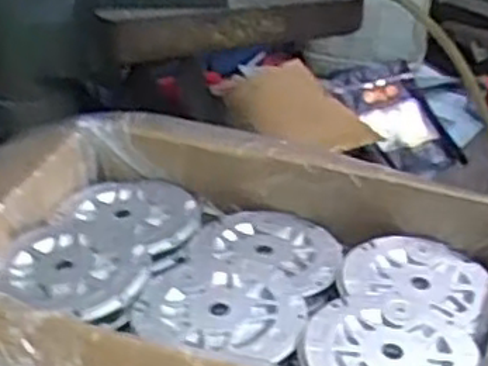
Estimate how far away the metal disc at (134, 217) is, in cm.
79.0
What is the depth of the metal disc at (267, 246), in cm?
76.1
